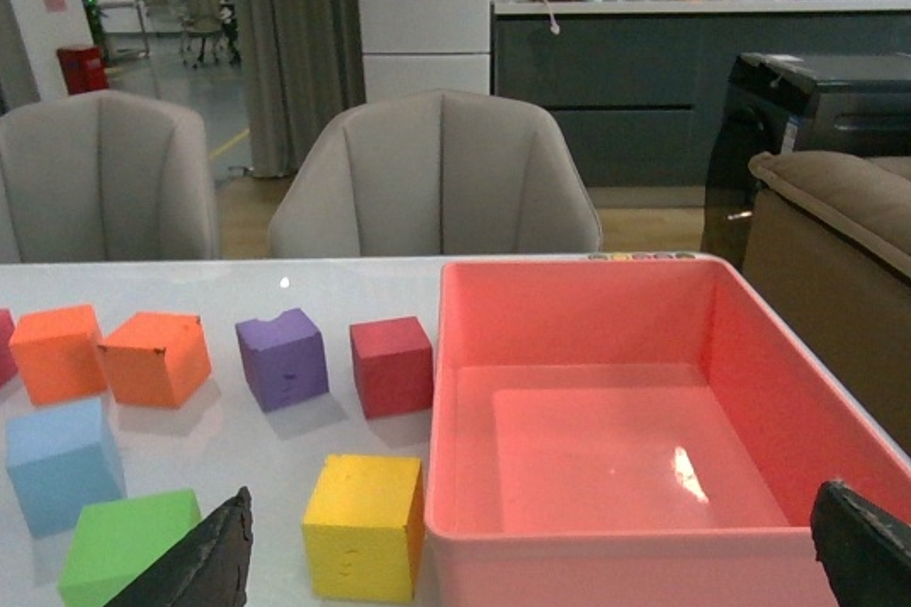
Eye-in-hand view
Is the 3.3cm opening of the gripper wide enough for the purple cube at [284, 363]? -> no
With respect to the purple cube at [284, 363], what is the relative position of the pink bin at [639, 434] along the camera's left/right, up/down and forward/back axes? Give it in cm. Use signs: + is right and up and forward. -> 28.9, -5.7, -2.4
